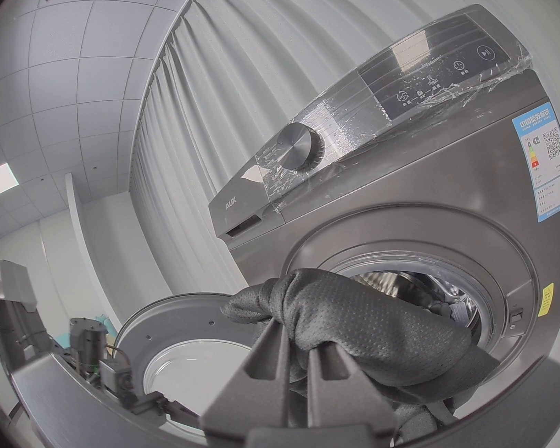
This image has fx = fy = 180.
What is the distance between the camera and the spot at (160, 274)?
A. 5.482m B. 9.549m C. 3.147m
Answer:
C
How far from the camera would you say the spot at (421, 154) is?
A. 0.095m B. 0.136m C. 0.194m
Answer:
B
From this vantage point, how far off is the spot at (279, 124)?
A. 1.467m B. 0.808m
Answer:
B
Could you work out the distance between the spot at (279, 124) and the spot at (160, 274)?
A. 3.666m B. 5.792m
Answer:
A
